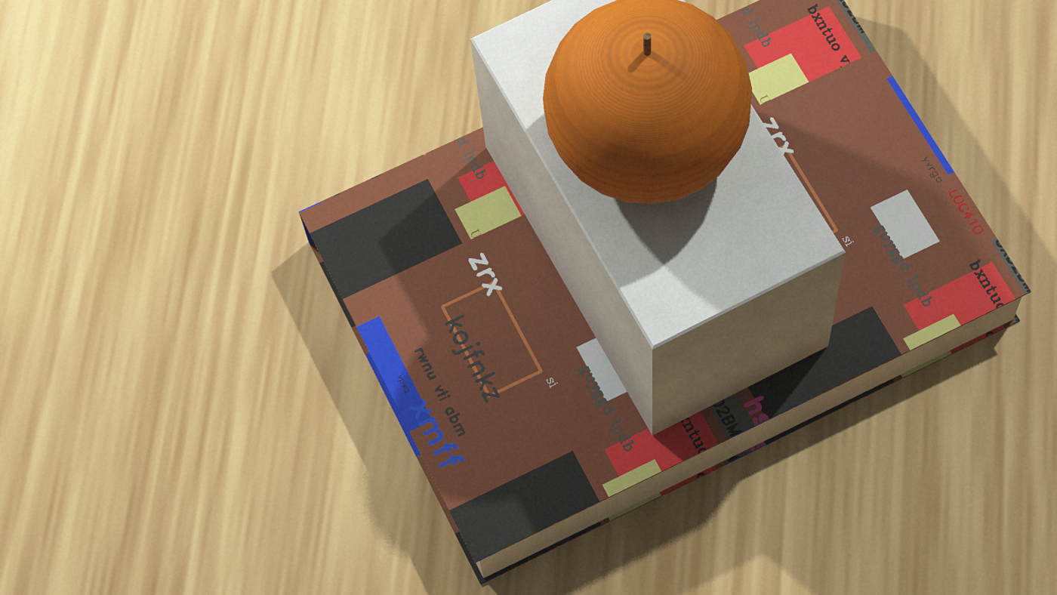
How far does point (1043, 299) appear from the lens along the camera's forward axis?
87.7 cm

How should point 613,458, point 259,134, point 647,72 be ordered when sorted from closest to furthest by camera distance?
point 647,72
point 613,458
point 259,134

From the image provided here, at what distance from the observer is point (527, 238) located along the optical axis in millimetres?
867

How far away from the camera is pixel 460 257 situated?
2.838 feet

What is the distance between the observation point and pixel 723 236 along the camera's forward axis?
2.526ft

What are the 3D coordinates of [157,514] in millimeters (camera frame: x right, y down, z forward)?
(-139, 81, 861)

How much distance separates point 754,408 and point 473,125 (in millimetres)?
173

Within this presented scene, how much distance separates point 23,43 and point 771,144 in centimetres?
33.8

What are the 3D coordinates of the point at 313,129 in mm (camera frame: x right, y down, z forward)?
(-86, -68, 922)

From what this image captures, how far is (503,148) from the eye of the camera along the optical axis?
0.84 meters

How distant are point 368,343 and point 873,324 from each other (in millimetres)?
187

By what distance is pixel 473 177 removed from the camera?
87.8 cm

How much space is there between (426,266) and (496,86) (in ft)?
0.30

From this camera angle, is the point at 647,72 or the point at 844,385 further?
the point at 844,385

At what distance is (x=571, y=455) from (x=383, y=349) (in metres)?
0.08

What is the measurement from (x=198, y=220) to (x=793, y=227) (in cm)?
26.0

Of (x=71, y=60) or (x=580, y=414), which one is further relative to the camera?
(x=71, y=60)

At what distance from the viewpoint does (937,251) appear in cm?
85.6

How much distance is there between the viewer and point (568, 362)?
2.775 ft

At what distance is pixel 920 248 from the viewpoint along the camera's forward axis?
0.86 m

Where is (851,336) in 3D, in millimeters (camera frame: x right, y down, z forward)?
(119, 14, 844)

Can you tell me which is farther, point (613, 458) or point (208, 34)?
point (208, 34)

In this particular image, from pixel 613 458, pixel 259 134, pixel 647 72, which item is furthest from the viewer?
pixel 259 134
